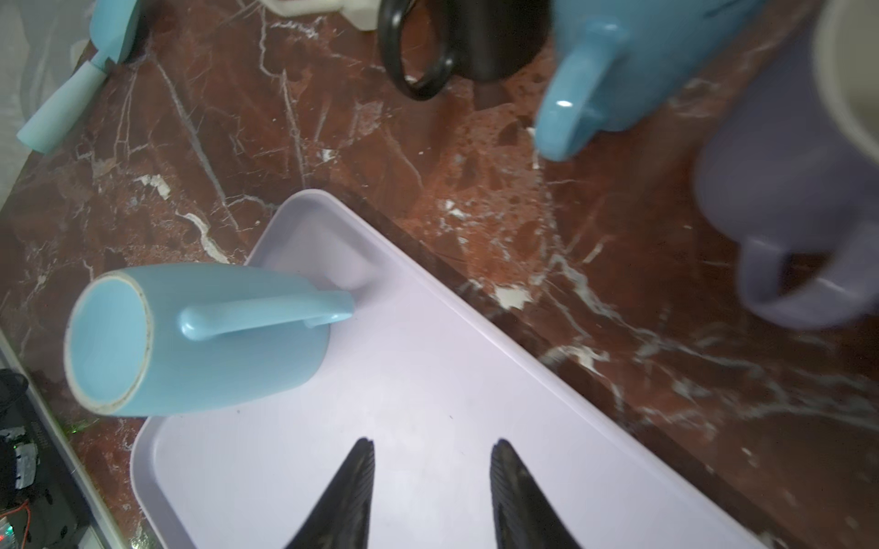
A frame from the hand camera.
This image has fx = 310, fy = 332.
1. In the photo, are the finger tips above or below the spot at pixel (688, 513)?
In the photo, the finger tips are above the spot at pixel (688, 513).
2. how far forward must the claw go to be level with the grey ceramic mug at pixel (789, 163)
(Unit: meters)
The grey ceramic mug at pixel (789, 163) is 0.048 meters ahead.
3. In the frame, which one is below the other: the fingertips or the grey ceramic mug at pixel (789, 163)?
In the frame, the fingertips are below the grey ceramic mug at pixel (789, 163).
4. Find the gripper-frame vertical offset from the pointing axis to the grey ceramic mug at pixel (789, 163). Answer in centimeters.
The up/down move of the end effector in its own frame that lines it up with the grey ceramic mug at pixel (789, 163) is 7.3 centimeters up.
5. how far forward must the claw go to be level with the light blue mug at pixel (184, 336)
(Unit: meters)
The light blue mug at pixel (184, 336) is 0.049 meters ahead.
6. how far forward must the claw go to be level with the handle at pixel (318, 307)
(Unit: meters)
The handle at pixel (318, 307) is 0.083 meters ahead.
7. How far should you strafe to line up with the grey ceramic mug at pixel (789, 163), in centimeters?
12.5 centimeters right to line up with the grey ceramic mug at pixel (789, 163).
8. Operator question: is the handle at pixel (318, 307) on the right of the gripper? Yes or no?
No
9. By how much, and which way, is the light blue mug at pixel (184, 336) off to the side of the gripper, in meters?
0.105 meters left, roughly.
